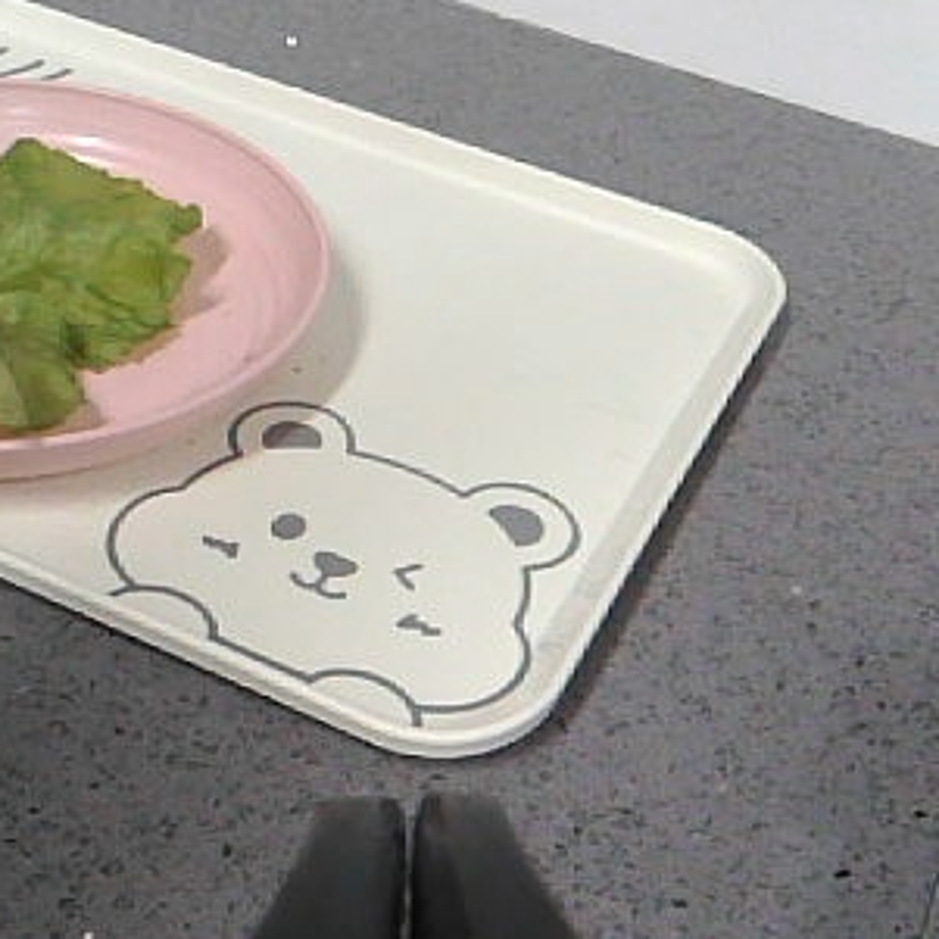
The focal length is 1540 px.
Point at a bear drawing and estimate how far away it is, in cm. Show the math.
Pixel: (313, 556)
Edges: (173, 486), (521, 625)
Size in the image = sqrt((521 - 173)**2 + (625 - 486)**2) = 375 px
True size ~ 10.3 cm
Depth = focal length * true size / size in the image = 1540 * 10.3 / 375 = 42.3 cm
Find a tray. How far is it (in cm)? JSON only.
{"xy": [397, 541], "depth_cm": 41.9}
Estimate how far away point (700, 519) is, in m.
0.446
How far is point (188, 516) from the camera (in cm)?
41.6
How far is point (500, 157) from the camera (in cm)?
56.6
